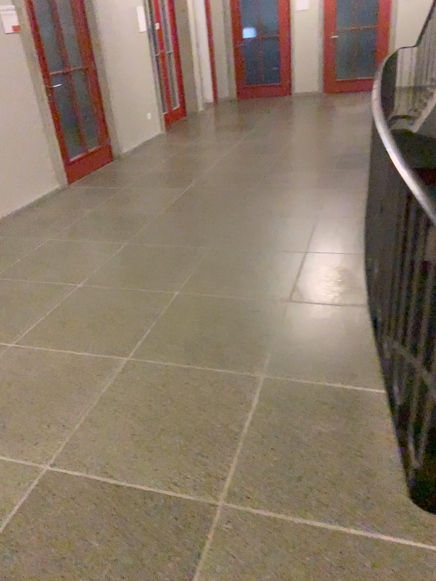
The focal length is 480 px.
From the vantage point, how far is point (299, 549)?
4.78 ft

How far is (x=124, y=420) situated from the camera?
6.59 feet

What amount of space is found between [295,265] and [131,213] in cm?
180

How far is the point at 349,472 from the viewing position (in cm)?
168

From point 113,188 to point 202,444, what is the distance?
12.0 ft

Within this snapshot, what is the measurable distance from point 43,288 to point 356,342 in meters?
2.02

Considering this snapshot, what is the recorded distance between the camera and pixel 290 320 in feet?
8.44

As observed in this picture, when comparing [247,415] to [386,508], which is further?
[247,415]

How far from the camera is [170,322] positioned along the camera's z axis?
8.73 feet

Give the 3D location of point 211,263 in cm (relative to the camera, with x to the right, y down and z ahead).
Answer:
(-4, -14, 327)

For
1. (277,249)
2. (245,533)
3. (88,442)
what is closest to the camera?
(245,533)

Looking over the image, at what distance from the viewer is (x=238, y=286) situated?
2.95 m

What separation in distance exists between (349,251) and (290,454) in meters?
1.77

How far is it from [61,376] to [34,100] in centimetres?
324

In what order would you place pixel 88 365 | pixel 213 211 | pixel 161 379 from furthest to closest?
pixel 213 211 > pixel 88 365 > pixel 161 379

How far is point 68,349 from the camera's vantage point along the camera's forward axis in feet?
8.26

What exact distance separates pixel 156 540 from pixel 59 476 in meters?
0.48

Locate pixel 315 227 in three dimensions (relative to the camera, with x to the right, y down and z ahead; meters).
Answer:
(0.74, -0.43, 3.64)

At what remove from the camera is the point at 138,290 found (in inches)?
119

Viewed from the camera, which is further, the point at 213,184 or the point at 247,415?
the point at 213,184

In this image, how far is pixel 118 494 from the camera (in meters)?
1.69

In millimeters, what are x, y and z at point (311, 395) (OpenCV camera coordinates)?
(398, 468, 2043)

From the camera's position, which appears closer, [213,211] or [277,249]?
[277,249]
